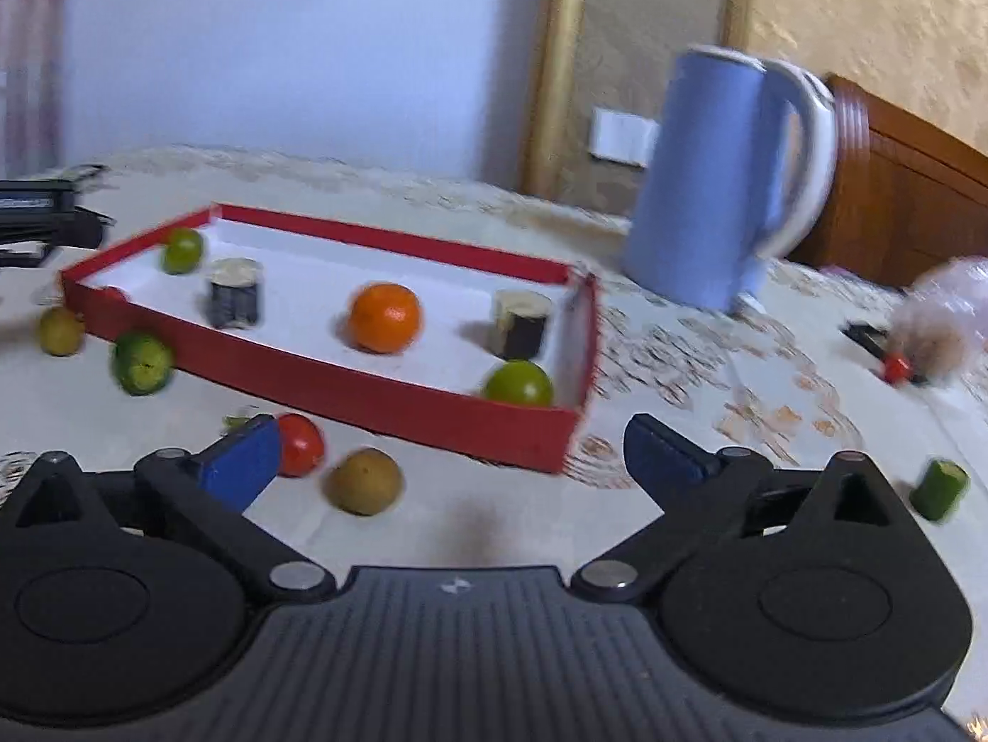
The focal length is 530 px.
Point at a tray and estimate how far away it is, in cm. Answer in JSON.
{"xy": [333, 379], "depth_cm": 22.7}
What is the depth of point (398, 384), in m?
0.220
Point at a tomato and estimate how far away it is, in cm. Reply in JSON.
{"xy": [301, 444], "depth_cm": 20.0}
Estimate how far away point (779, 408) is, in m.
0.294
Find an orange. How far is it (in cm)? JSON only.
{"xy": [385, 317], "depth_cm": 29.3}
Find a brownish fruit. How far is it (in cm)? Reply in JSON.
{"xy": [366, 481], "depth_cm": 18.5}
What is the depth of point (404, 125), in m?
1.058
